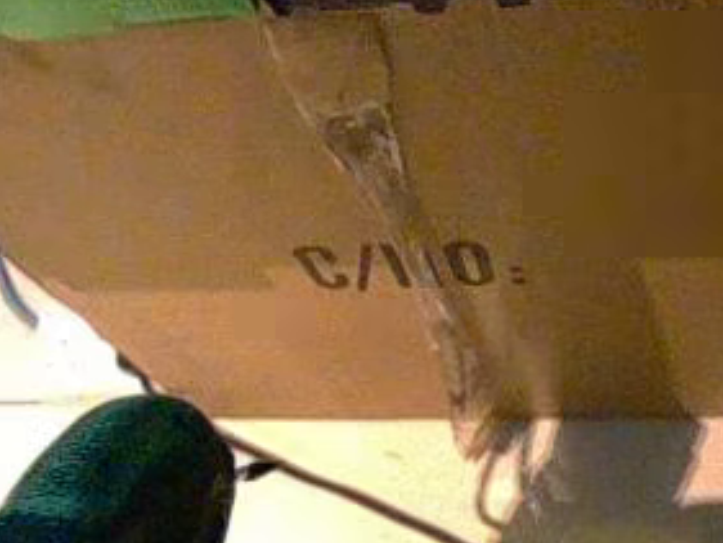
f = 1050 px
Pixel <171, 366> from the cardboard box seen at <505, 199>, distance?
Somewhere around 32 cm.
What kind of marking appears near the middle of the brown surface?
Dark printed lettering
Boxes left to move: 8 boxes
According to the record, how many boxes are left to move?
8 boxes
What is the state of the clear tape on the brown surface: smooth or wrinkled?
The clear tape is wrinkled.
Report the depth value at pixel <472, 369>.
I'd estimate 67 cm.
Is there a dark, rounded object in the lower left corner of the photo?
Yes, a dark, rounded object is visible in the lower left corner.
